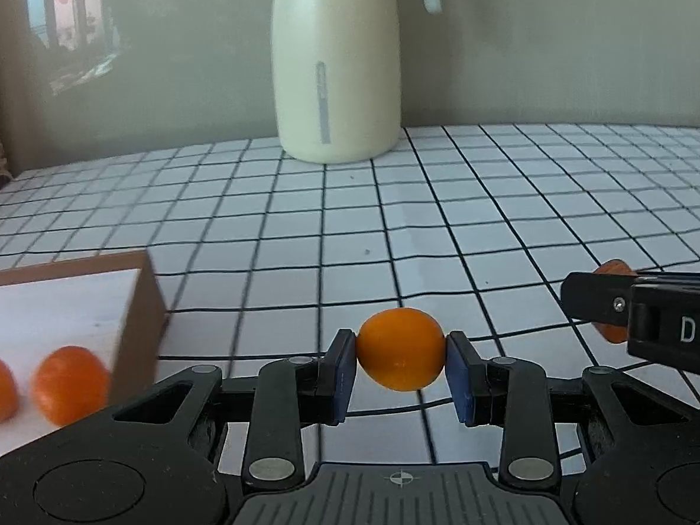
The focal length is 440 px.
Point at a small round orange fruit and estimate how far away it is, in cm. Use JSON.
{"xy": [400, 345], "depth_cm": 13.7}
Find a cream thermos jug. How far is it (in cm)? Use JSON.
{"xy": [334, 22], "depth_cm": 36.3}
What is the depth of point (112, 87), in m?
0.47
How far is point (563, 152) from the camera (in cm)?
46.2
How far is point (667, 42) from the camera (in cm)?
53.4
